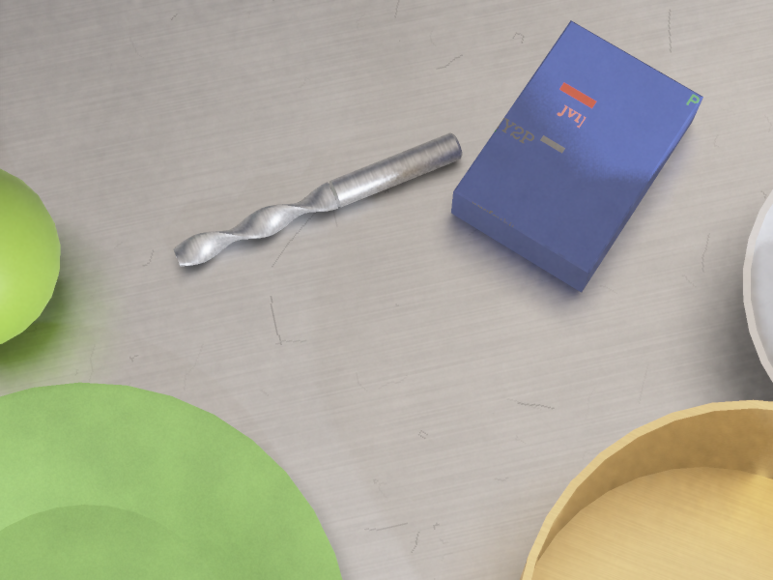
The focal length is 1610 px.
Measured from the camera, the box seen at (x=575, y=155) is 26.4 in away.
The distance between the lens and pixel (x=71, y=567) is 25.3 in.
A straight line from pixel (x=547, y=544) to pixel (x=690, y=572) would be 2.4 in long.
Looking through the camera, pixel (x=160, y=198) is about 27.3 in away.
